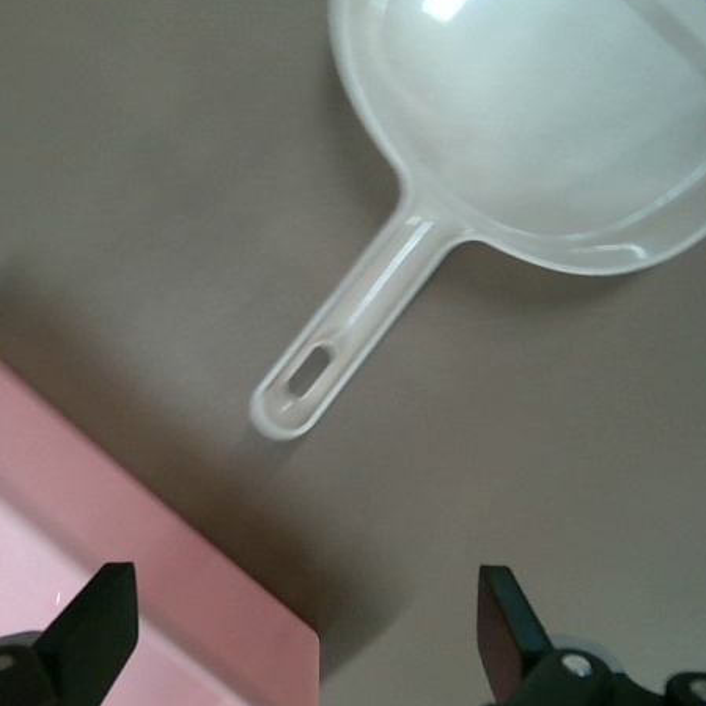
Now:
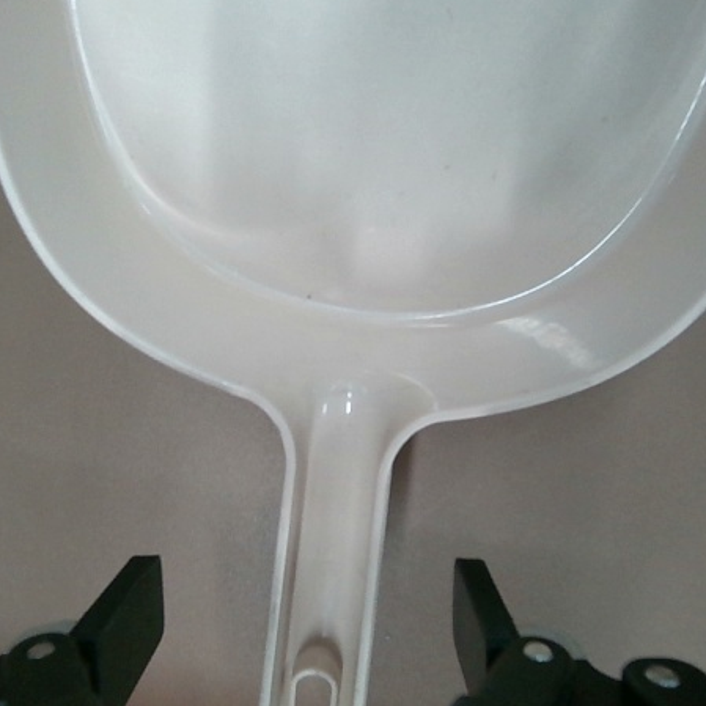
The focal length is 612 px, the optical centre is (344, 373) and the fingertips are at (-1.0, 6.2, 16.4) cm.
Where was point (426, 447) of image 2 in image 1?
[443, 297]
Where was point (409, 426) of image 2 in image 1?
[463, 237]
